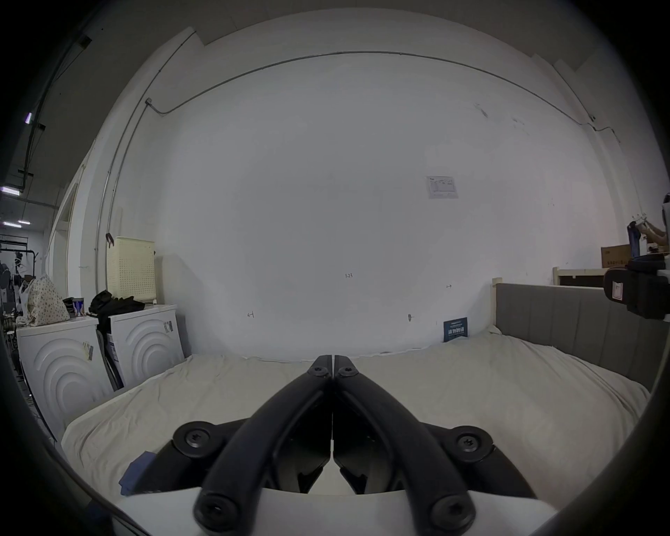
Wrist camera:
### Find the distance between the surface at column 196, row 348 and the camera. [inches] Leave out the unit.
47.2

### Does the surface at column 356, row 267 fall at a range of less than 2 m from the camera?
Yes.

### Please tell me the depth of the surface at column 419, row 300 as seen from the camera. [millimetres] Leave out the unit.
1096

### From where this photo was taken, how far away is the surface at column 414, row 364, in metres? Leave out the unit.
0.832

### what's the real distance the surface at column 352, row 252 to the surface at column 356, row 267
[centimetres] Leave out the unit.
8.8

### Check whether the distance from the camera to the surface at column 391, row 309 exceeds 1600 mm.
No.

